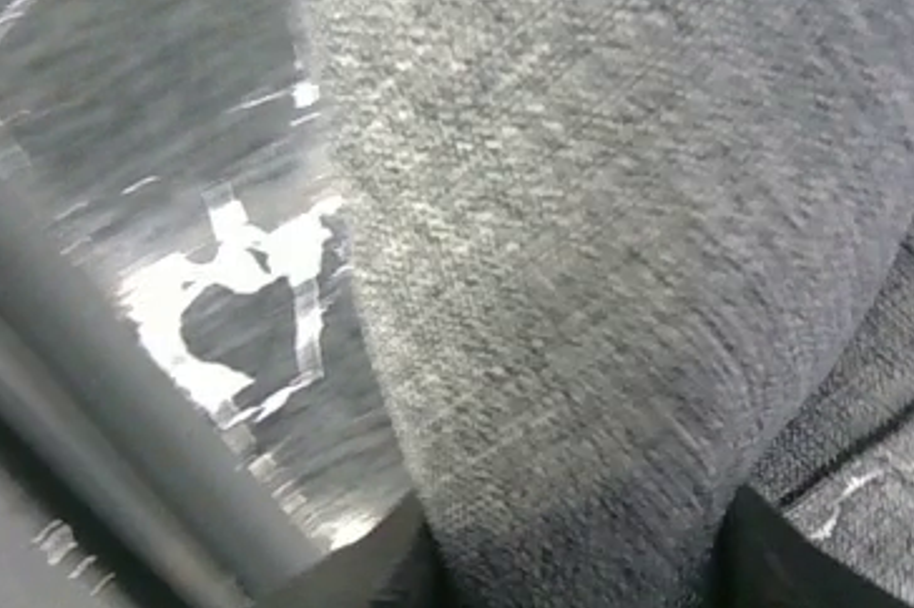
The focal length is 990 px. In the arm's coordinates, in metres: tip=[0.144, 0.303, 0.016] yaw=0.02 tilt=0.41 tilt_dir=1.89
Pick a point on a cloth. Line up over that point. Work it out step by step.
Cloth: at (739, 172)
Where the gripper would land: (591, 485)
Gap right in the picture ≈ 0.019 m
Gap up in the picture ≈ 0.059 m
Picture right, in the arm's axes = (cos(yaw), sin(yaw)) = (cos(0.02), sin(0.02)) = (1.000, 0.020)
Picture up, in the arm's axes = (-sin(yaw), cos(yaw)) = (-0.020, 1.000)
Move = gap right × picture right + gap up × picture up = 0.019 × (1.000, 0.020) + 0.059 × (-0.020, 1.000) = (0.018, 0.059) m
Goal = tip + move = (0.144, 0.303) + (0.018, 0.059) = (0.162, 0.362) m
Distance to move = √(0.018² + 0.059²) = 0.062 m
Lined up before moving (within 0.02 m)? 0.062 ≥ 0.02, so no
